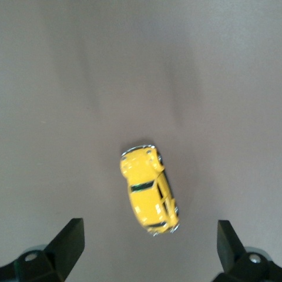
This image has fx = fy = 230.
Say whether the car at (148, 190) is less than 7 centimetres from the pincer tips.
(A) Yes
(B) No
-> (B)
